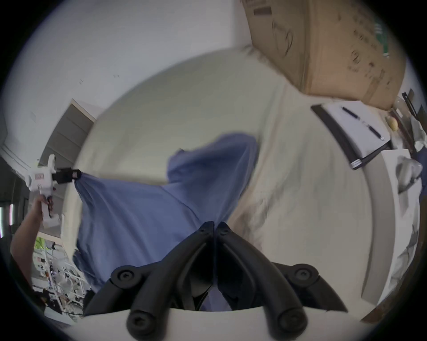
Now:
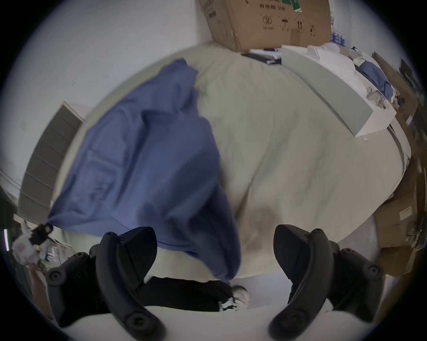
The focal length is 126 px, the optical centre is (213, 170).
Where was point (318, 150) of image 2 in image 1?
out of view
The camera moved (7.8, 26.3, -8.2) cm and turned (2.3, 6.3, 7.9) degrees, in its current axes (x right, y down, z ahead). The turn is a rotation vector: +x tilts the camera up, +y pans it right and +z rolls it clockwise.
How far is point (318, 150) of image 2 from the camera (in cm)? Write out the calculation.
Match in image 1: out of view, so can't triangulate
Depth ≈ 13.4 cm
